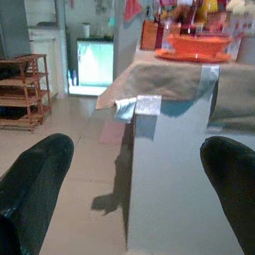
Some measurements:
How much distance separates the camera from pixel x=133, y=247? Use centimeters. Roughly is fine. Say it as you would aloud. ninety-three centimetres
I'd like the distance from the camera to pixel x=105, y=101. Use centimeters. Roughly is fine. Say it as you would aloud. fifty-eight centimetres
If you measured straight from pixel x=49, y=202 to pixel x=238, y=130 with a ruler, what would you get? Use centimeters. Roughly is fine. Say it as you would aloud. sixty-nine centimetres
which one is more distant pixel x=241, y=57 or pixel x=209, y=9 pixel x=209, y=9
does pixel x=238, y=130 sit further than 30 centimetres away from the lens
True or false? true
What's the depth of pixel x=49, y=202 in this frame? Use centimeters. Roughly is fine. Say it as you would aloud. eight centimetres
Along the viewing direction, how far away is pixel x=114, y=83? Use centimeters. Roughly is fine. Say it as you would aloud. fifty-eight centimetres
